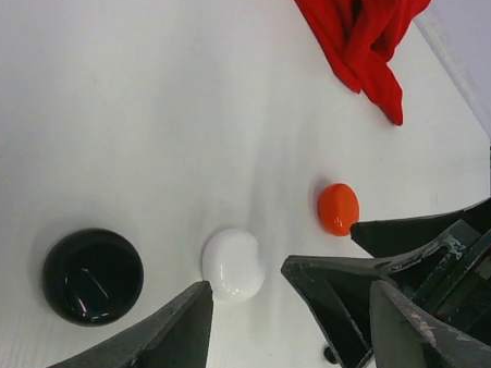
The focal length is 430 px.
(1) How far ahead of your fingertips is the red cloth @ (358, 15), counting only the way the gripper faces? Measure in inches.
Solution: around 13.2 in
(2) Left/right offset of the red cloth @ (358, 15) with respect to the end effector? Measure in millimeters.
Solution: right 64 mm
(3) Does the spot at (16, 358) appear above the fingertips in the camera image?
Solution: no
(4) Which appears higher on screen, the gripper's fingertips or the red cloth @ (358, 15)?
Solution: the red cloth @ (358, 15)
